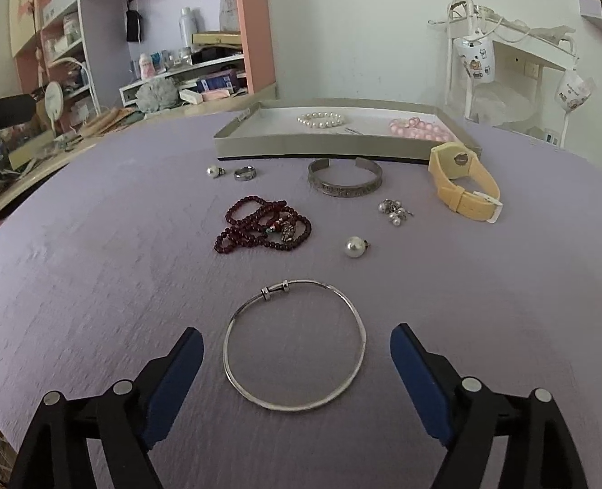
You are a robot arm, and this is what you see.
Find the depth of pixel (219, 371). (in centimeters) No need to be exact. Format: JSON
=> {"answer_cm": 12}
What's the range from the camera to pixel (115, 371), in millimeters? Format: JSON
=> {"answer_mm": 116}
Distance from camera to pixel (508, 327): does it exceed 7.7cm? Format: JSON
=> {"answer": true}
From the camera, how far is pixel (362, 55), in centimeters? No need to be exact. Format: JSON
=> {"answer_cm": 76}
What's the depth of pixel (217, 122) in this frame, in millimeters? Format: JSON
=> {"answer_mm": 444}
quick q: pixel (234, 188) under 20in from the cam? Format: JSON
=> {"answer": true}
